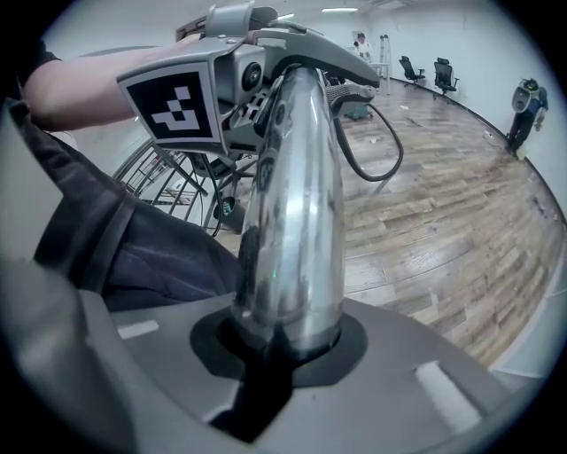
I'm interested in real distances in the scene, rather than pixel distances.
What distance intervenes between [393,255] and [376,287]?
0.217 m

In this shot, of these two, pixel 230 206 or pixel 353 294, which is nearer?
pixel 353 294

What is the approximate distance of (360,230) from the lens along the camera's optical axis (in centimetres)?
80.3

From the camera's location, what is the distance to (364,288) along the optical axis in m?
0.633

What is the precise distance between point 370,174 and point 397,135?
2.938 feet

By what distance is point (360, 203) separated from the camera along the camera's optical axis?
89.4 cm

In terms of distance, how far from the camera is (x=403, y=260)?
24.37 inches

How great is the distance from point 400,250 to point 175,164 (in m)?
2.055

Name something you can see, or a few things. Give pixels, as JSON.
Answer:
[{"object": "wand", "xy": [293, 222]}]

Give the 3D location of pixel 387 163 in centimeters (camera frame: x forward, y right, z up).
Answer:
(98.8, 94.6, 55.0)

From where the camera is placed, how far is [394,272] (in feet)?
1.998

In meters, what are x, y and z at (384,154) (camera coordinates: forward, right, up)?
(1.054, 0.982, 0.678)

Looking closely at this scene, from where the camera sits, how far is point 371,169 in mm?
1013

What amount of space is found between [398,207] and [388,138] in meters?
1.012

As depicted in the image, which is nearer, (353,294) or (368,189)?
(353,294)

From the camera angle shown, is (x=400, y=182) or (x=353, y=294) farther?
(x=400, y=182)

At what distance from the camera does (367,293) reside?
0.616 m

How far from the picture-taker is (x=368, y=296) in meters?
0.604
